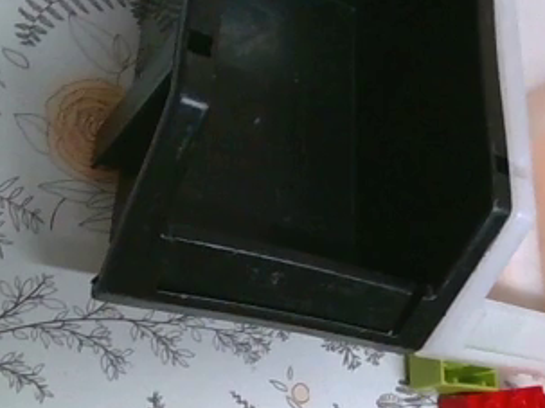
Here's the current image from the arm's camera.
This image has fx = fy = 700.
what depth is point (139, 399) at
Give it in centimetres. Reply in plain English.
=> Point (139, 399) is at a depth of 22.6 cm.
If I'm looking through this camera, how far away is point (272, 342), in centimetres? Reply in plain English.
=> The distance from the camera to point (272, 342) is 25.7 cm.
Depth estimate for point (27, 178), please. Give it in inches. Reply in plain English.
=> Looking through the camera, point (27, 178) is about 9.2 in away.
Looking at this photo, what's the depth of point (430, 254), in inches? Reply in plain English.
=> The estimated depth of point (430, 254) from the camera is 9.7 in.
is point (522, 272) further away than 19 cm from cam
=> yes
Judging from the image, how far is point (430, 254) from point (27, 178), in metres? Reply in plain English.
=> The distance from point (430, 254) to point (27, 178) is 0.137 m.
